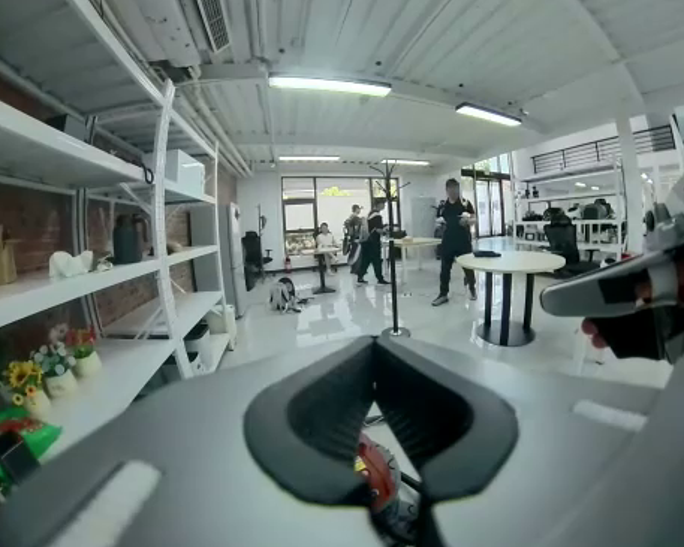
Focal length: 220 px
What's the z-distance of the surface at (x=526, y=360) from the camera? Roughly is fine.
134 centimeters.
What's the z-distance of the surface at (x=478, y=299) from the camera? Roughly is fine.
271 centimeters.
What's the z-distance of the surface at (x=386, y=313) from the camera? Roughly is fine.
275 centimeters.
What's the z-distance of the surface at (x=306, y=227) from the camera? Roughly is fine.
503 centimeters.
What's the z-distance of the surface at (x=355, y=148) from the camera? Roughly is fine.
407 centimeters.
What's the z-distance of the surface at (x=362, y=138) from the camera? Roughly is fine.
376 centimeters.
